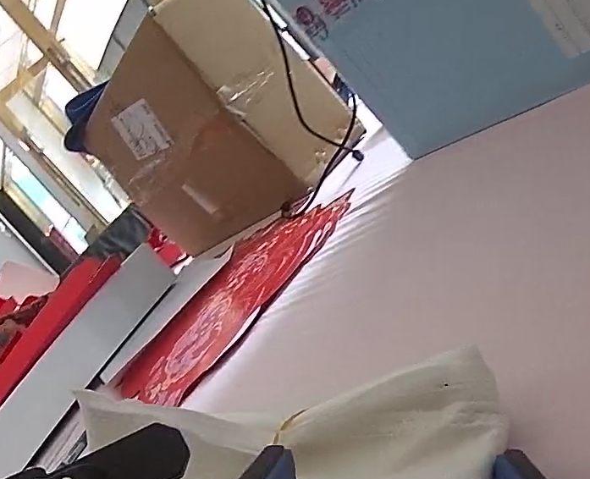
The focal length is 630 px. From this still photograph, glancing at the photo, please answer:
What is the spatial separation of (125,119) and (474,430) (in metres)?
0.837

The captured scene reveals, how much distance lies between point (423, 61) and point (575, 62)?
4.58 inches

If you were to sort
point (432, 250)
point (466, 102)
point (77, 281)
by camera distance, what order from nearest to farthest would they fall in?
point (432, 250) < point (466, 102) < point (77, 281)

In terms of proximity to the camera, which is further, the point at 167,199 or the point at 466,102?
the point at 167,199

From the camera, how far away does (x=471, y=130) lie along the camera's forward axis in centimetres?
46.3

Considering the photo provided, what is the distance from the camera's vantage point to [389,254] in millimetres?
390

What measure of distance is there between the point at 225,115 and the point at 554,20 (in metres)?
0.449

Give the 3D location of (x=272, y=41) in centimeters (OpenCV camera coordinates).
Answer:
(-3.3, -24.7, 76.5)

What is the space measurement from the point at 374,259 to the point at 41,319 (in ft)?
1.985

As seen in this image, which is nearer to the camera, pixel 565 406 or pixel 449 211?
pixel 565 406

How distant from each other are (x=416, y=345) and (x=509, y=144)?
179mm

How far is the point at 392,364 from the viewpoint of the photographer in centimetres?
27.6

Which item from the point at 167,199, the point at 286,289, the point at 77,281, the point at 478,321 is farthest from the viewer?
the point at 167,199

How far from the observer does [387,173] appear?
0.559 metres

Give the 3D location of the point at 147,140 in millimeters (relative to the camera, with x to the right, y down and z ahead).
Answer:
(-215, -144, 895)

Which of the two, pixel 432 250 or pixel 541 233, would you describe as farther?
pixel 432 250

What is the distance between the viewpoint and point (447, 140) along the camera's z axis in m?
0.484

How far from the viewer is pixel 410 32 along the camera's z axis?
435mm

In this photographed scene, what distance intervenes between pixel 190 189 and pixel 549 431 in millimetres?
790

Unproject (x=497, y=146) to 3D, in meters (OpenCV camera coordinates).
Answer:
(0.132, -0.063, 0.402)

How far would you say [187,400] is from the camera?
1.517 ft

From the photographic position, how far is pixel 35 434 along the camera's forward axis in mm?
788

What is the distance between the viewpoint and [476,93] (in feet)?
1.432
